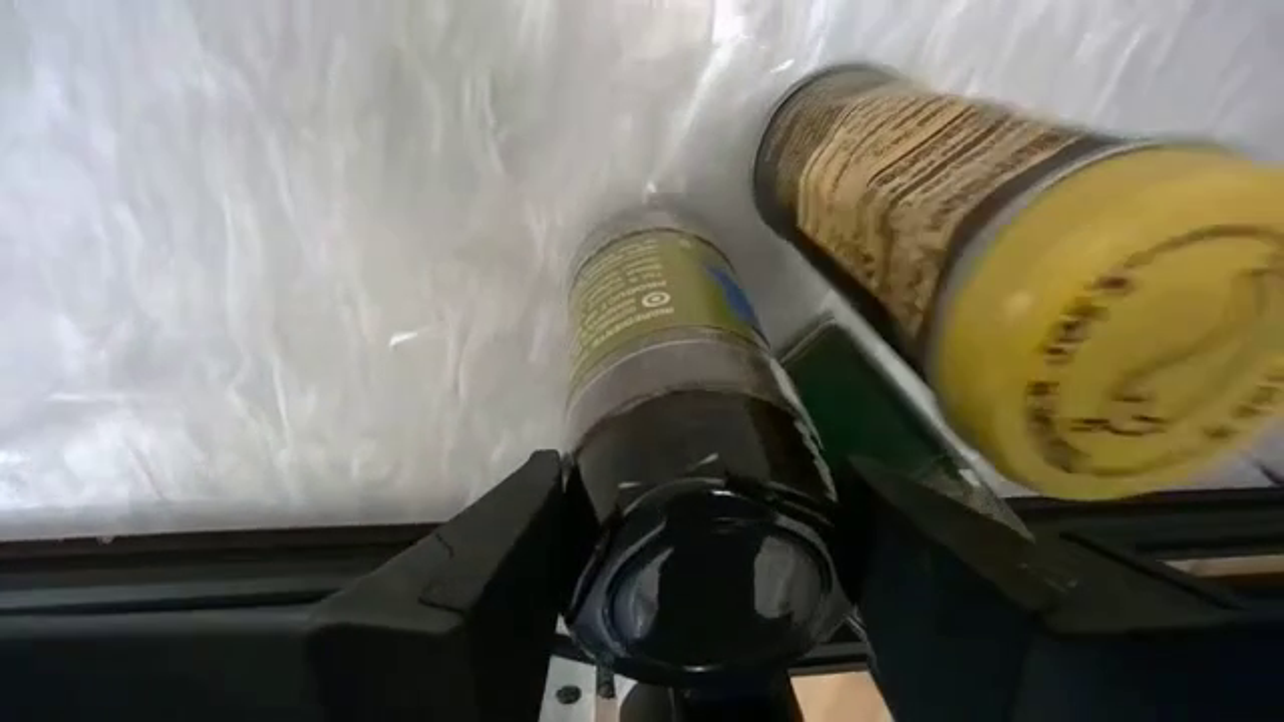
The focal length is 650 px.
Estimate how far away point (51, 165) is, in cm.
14.8
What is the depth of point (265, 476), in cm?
20.0
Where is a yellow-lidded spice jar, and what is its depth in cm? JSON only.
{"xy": [1058, 251], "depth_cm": 7.9}
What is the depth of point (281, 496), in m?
0.205
